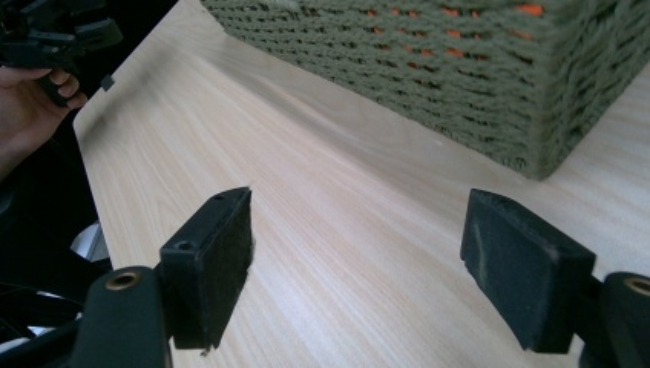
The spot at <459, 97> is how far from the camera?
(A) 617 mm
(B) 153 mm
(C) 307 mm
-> (B)
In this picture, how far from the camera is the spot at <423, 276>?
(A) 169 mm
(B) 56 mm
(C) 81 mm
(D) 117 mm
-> (A)
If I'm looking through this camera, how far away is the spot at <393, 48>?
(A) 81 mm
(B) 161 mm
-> (B)
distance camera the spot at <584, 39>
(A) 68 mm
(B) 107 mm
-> (B)
